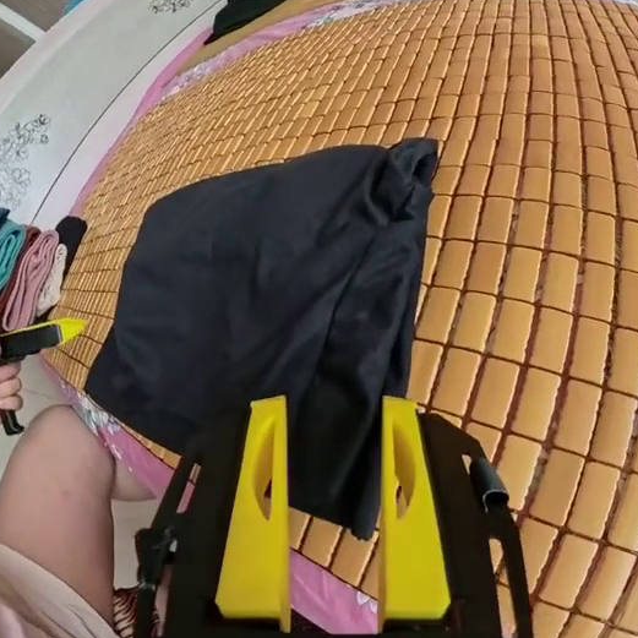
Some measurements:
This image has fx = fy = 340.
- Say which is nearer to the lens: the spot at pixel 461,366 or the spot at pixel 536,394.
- The spot at pixel 536,394.
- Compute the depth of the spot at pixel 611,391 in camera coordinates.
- ~12.5 cm.
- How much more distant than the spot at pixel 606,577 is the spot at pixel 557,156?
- ~10.4 cm.
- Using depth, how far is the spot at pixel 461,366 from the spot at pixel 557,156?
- ~16.9 cm.
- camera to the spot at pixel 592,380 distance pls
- ~13.2 cm.
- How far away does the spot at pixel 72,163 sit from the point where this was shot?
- ~84.9 cm.
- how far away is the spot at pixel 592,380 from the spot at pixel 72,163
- ~123.4 cm.
